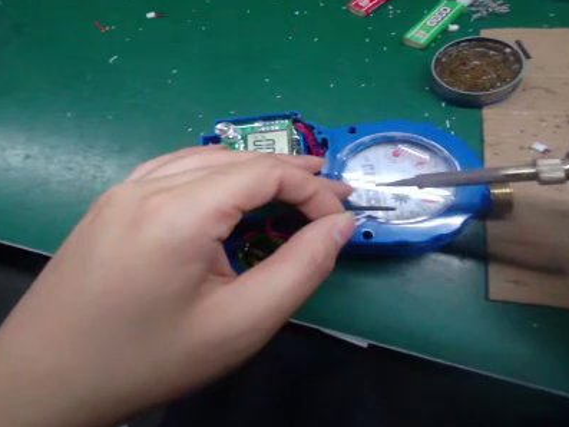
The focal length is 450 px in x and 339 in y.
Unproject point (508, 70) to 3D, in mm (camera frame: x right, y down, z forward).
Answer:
(168, -139, 304)

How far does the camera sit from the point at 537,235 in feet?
0.973

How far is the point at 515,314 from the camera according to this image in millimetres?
292

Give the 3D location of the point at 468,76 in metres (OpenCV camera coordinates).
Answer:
(0.141, -0.136, 0.312)

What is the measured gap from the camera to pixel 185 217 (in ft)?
0.455

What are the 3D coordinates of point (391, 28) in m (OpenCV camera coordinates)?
(0.097, -0.218, 0.359)

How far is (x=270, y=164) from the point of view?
0.161 metres

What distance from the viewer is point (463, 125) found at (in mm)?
326

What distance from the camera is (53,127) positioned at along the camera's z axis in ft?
1.319

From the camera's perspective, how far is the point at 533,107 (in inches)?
12.44

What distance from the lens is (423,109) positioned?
0.336 metres

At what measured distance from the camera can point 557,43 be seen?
0.326 metres
